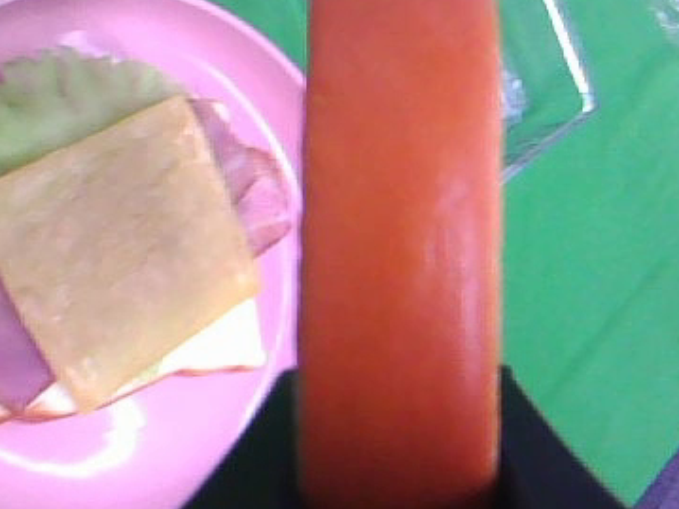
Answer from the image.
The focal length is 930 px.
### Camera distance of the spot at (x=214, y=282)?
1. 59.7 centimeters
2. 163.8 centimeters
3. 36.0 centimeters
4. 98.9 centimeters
3.

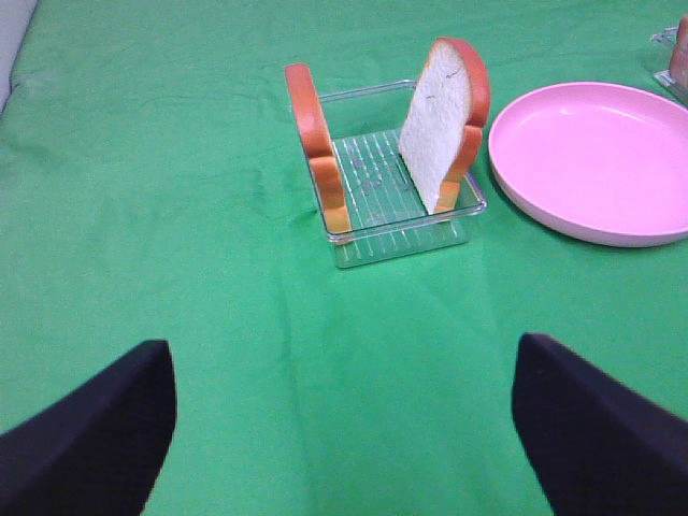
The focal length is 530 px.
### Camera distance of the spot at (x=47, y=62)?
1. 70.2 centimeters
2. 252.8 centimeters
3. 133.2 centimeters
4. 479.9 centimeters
1.

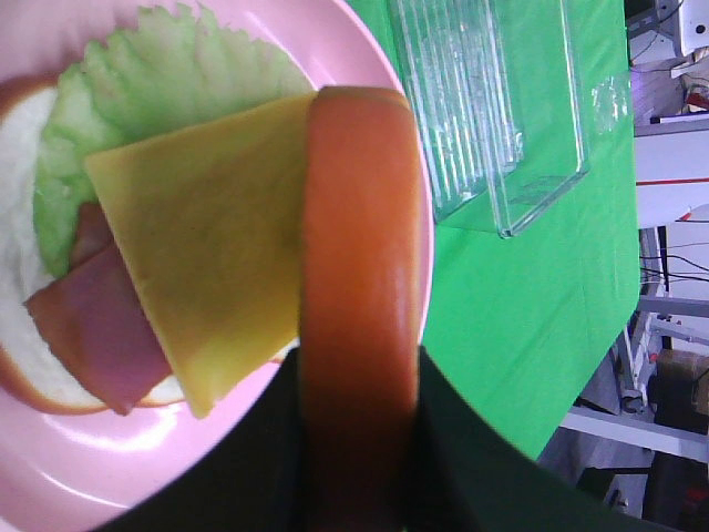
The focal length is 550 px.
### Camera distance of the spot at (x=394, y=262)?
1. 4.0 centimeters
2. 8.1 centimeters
2.

